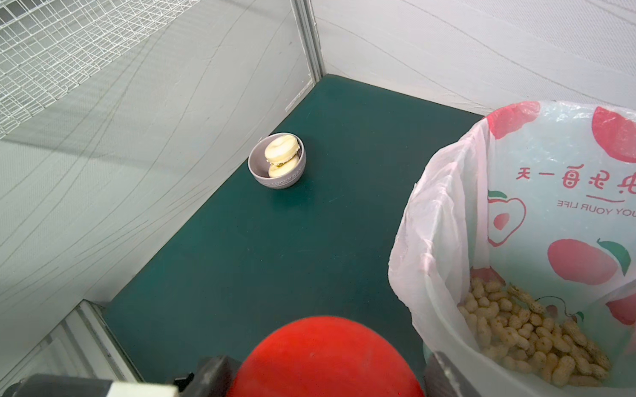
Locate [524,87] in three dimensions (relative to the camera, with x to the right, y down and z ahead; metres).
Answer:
(0.384, -0.191, 0.530)

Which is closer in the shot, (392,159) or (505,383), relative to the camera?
(505,383)

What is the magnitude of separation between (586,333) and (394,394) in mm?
338

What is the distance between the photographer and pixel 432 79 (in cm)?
63.4

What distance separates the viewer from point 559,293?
0.979ft

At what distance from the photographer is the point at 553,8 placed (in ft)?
1.424

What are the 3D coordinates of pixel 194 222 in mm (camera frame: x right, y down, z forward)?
(-262, 49, 619)

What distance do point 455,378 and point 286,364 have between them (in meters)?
0.050

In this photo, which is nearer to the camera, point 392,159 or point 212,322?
point 212,322

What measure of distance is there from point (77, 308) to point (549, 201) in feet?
2.555

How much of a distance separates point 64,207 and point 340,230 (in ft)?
1.570

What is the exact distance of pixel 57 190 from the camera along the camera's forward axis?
0.489 m

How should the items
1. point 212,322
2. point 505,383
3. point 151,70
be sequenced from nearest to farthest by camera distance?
1. point 505,383
2. point 212,322
3. point 151,70

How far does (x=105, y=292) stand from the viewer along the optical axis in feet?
1.965

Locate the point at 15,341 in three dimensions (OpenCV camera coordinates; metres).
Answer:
(-0.537, 0.238, 0.514)

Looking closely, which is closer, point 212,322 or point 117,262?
point 212,322

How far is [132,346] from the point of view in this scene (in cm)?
48.9

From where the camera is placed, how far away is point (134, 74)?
517mm

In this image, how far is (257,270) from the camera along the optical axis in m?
0.515

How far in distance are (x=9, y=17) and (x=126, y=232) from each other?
0.351 m

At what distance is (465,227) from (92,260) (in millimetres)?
653

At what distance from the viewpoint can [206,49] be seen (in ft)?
1.943

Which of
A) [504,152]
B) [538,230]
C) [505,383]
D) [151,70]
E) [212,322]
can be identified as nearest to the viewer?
[505,383]
